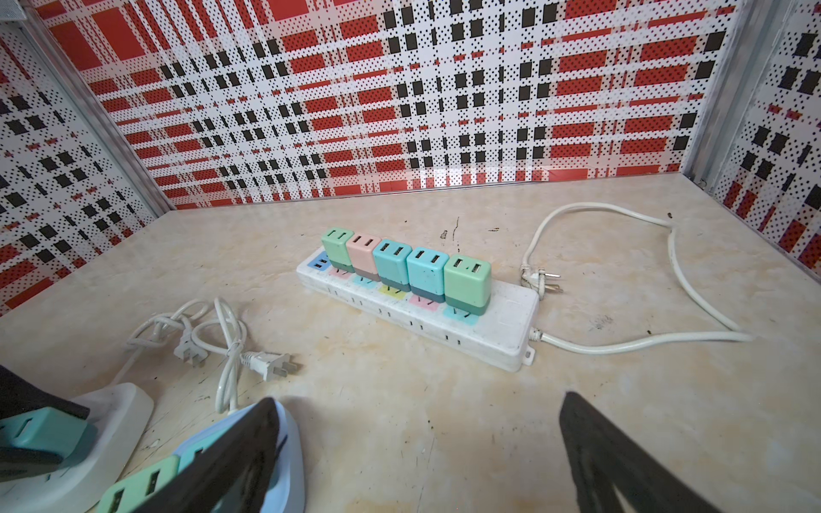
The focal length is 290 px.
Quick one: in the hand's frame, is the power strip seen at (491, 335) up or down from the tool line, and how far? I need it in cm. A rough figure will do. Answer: Down: 9 cm
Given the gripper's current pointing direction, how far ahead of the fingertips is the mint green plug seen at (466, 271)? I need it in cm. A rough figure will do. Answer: 16 cm
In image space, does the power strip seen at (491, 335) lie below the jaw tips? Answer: No
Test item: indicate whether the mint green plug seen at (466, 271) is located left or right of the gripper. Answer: Right
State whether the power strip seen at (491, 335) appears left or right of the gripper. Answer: Right
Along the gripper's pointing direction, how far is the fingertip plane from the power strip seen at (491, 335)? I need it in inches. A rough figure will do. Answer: 5 in
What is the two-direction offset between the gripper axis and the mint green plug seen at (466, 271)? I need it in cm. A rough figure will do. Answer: Right: 5 cm / down: 4 cm
